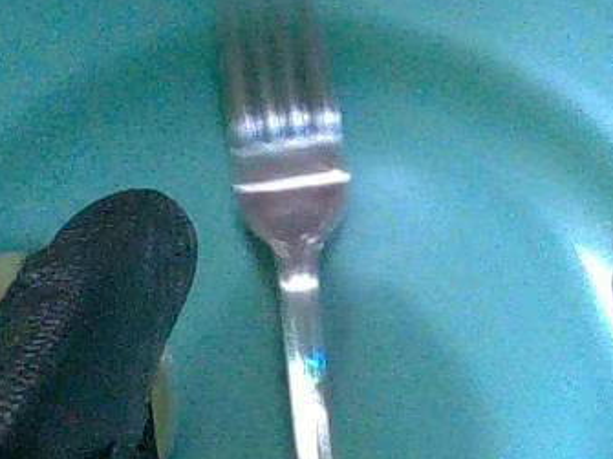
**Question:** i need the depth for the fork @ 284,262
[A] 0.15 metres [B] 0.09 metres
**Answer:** A

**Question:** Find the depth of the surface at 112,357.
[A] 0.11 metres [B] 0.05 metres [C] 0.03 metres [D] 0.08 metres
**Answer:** D

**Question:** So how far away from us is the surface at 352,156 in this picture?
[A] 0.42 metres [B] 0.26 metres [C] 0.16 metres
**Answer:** C

